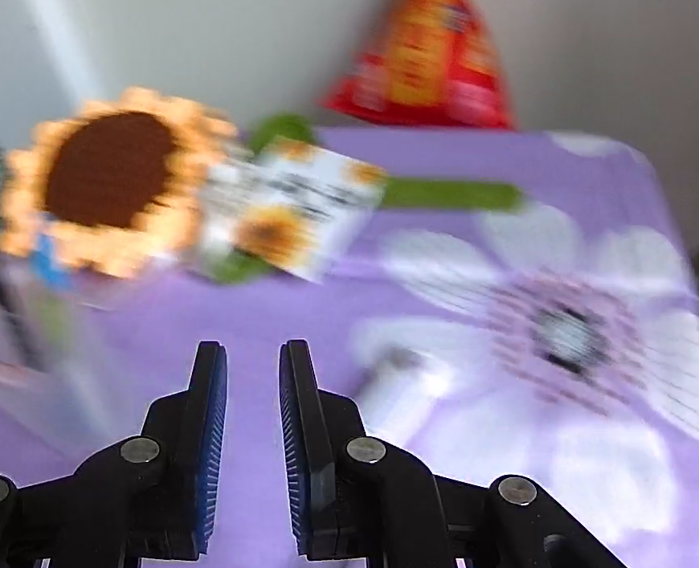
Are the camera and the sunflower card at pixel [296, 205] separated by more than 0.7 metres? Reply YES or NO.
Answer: NO.
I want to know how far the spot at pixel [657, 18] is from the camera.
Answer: Approx. 0.474 metres.
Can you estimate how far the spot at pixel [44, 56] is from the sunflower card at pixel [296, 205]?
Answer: Approx. 0.509 metres.
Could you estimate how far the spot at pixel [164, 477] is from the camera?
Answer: Approx. 0.074 metres.
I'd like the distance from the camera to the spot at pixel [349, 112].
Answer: Approx. 0.515 metres.
